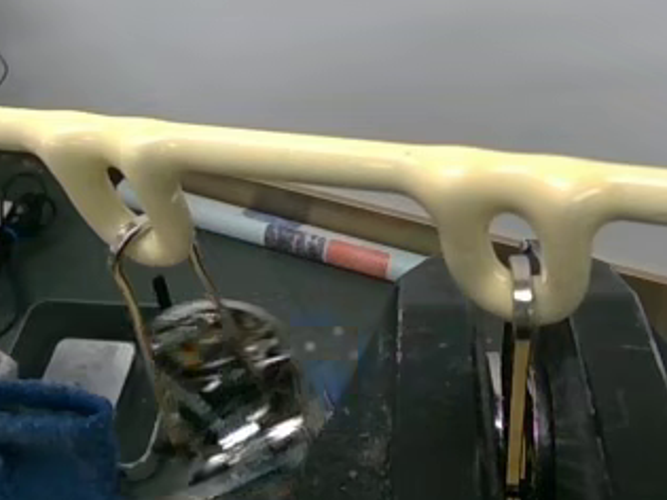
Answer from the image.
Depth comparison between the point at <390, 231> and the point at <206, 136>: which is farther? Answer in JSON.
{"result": "point at <390, 231>"}
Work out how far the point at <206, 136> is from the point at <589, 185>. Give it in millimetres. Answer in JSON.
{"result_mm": 37}
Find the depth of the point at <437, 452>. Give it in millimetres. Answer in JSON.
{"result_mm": 64}
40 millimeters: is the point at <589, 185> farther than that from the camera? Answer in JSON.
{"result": true}
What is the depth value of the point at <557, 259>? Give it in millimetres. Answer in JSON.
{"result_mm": 72}
